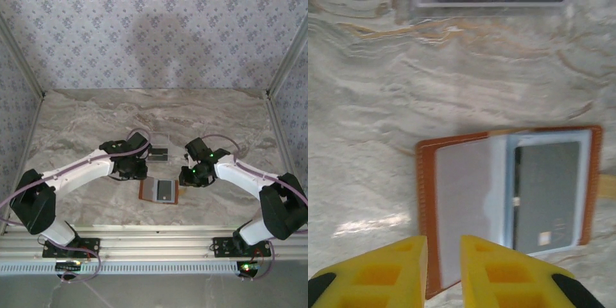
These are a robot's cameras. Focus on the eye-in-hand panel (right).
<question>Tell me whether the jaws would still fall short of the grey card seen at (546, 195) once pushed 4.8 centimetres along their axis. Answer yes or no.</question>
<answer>yes</answer>
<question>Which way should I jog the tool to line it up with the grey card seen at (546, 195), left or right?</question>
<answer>right</answer>
